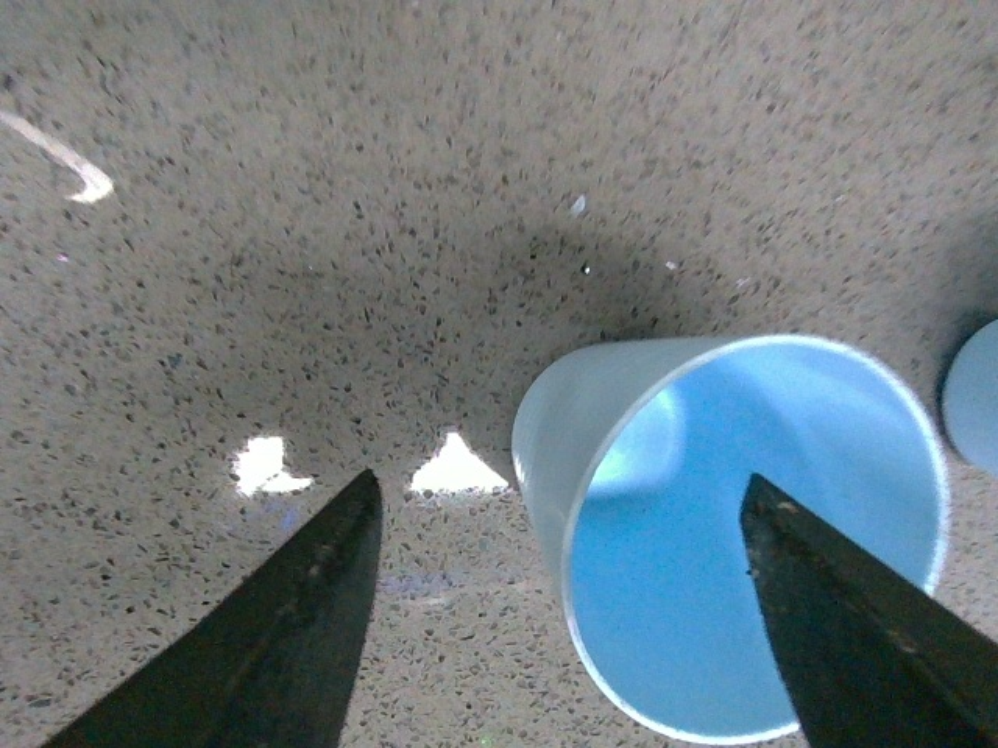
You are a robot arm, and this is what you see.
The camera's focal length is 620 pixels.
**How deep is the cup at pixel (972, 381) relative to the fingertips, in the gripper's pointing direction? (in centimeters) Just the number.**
10

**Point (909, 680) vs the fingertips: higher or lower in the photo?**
lower

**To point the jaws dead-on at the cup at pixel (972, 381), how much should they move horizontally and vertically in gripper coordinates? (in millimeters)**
right: 145, then down: 33

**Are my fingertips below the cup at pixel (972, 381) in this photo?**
yes

